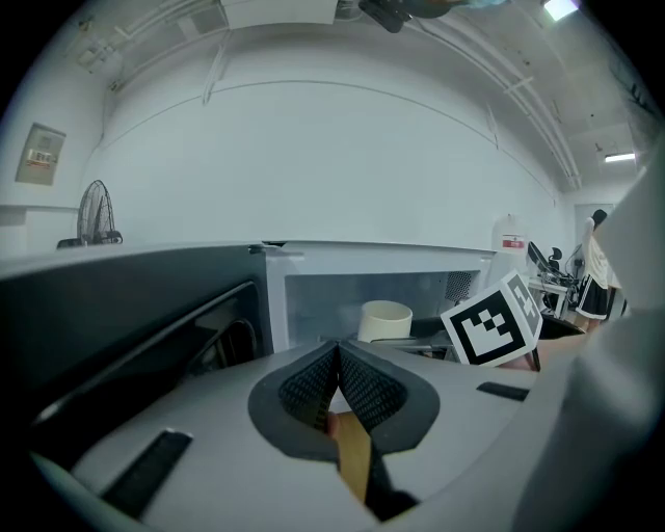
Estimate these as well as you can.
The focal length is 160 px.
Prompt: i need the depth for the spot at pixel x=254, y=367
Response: 66 mm

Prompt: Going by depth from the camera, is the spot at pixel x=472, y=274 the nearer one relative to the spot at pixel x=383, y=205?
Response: Yep

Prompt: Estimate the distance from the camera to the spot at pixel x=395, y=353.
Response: 78 mm

